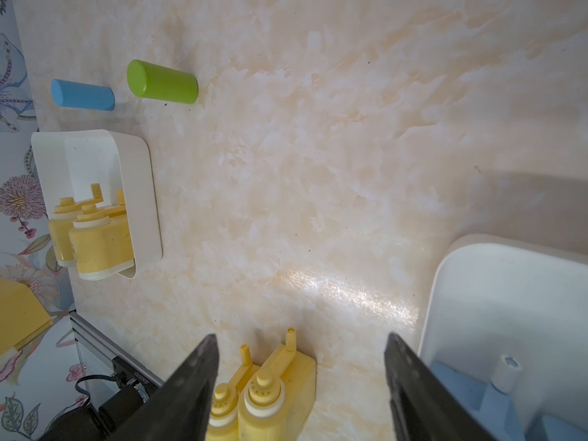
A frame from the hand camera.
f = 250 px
**Looking through the gripper camera, what's the vertical distance between the gripper's aim line and the small blue cylinder @ <80, 95> (m)?**
0.072 meters up

**Work out how much the end effector should move sideways and vertically to point at the yellow sharpener @ <227, 394>. (Unit: m)**
0.075 meters left, 0.173 meters down

**I'm trying to aim at the green cylinder @ <156, 81> — tell me the sideways and up/down shift. (Unit: m)**
0.137 meters left, 0.087 meters up

**Would the small blue cylinder @ <80, 95> remain out ahead of the end effector after it moves 0.4 meters forward? Return a boolean.**
false

**Give me the depth of the yellow sharpener @ <227, 394>. (Unit: m)**
approx. 0.246 meters

**Camera view: the small blue cylinder @ <80, 95> left or right of the gripper?**
left

